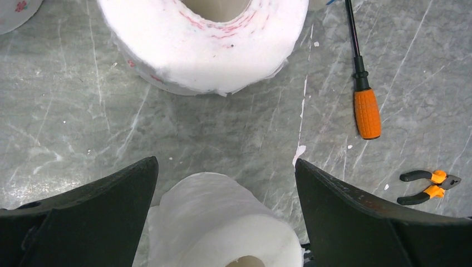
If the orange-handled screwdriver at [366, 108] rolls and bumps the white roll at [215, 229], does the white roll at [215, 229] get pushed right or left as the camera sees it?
left
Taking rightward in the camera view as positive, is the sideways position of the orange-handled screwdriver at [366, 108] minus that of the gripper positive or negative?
positive
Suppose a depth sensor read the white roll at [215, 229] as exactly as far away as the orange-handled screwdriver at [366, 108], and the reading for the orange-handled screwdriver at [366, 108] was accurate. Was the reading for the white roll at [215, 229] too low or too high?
too high
